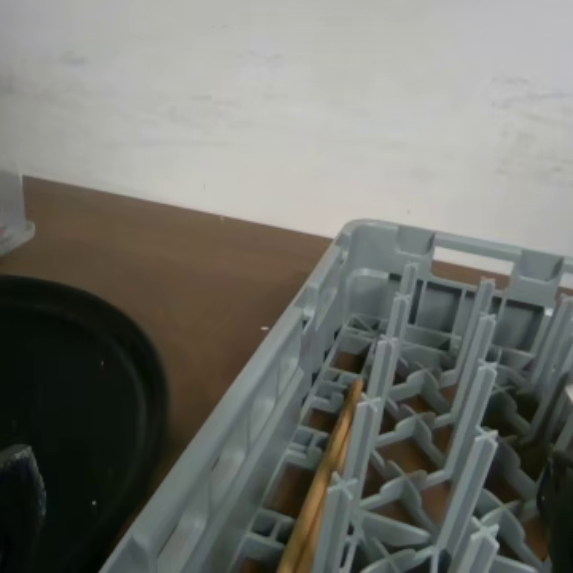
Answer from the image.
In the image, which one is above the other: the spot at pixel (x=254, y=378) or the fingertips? the spot at pixel (x=254, y=378)
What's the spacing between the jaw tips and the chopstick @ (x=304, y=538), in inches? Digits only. 7.1
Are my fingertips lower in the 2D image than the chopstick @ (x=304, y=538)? no
